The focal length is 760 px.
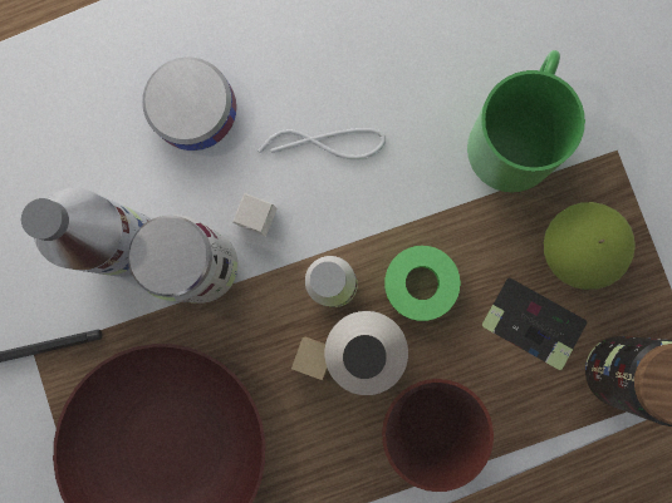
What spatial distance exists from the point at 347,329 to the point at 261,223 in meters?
0.185

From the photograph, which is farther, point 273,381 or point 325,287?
point 273,381

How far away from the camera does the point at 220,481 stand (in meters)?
0.715

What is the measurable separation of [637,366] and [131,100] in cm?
52.9

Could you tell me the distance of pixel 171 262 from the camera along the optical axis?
2.050 ft

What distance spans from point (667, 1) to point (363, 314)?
453 mm

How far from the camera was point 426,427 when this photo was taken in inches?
28.03

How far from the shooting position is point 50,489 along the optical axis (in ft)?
2.404

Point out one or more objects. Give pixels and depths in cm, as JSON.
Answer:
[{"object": "pencil", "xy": [42, 346], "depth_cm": 73.5}, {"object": "can", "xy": [189, 103], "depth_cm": 72.2}, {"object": "bottle", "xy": [366, 353], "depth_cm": 52.3}]

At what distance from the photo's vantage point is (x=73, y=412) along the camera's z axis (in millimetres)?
704

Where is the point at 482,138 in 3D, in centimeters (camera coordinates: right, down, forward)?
(12.4, -9.5, 63.8)

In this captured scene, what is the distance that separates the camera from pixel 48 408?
0.740m

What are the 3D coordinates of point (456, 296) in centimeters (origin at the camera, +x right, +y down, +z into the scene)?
(11.2, 4.2, 70.6)

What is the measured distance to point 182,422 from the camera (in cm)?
72.6

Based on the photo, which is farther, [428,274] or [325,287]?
[428,274]

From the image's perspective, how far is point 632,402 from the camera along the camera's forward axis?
583mm

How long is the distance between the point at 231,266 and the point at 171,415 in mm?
156
